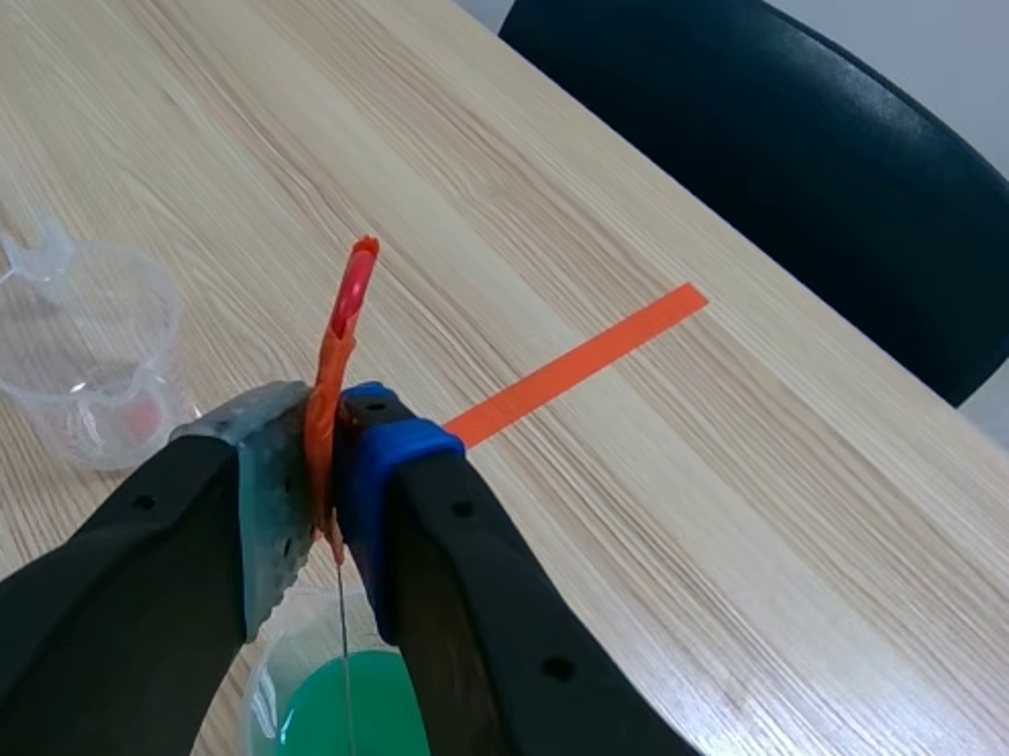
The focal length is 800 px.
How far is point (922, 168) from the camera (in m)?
0.487
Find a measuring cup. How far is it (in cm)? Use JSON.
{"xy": [74, 333], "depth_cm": 46.1}
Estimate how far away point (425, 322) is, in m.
0.480
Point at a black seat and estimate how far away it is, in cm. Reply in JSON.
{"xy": [826, 166], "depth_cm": 52.2}
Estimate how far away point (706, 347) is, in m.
0.480
